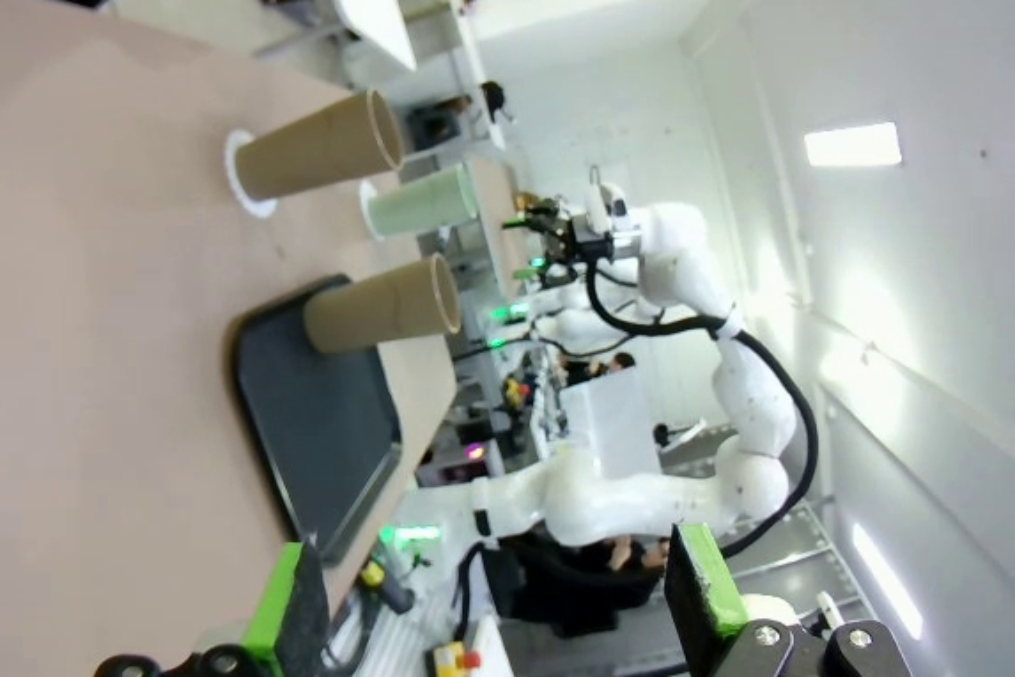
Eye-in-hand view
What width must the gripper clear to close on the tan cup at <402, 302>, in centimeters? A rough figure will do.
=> 7
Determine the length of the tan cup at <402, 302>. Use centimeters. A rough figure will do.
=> 17
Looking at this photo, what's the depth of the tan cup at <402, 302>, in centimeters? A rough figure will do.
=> 66
